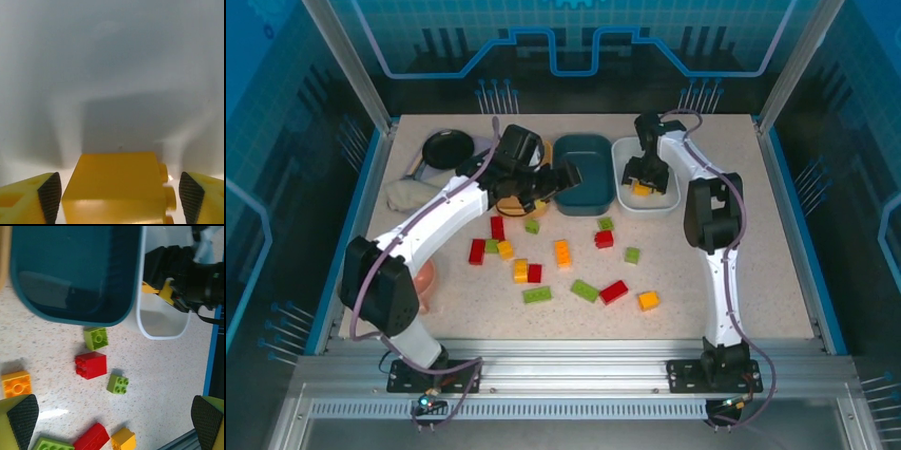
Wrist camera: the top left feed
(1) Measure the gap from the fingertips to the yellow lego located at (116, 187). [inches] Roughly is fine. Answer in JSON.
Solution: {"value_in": 1}
